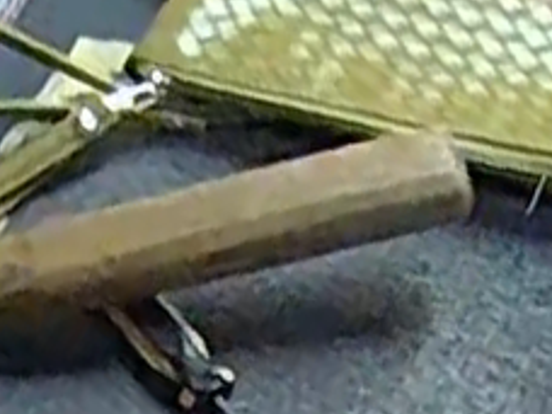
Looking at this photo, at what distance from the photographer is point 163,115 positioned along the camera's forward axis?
0.53 meters

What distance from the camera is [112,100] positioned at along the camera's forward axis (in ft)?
1.73

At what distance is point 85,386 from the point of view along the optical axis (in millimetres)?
471

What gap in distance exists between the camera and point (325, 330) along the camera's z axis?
47.7 centimetres

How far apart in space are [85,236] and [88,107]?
8.0cm

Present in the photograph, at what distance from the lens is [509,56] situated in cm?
53.6

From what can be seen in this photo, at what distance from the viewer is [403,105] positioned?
516 millimetres

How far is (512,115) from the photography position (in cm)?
51.4

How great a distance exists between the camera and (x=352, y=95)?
1.696 ft

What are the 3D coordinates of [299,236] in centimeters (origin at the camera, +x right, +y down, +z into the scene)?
(0.7, 0.9, 45.5)

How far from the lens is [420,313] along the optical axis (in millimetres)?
481

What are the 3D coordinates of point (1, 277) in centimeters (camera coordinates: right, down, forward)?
(-8.4, 2.2, 45.5)

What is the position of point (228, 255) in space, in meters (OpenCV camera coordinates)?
(-0.015, 0.015, 0.459)
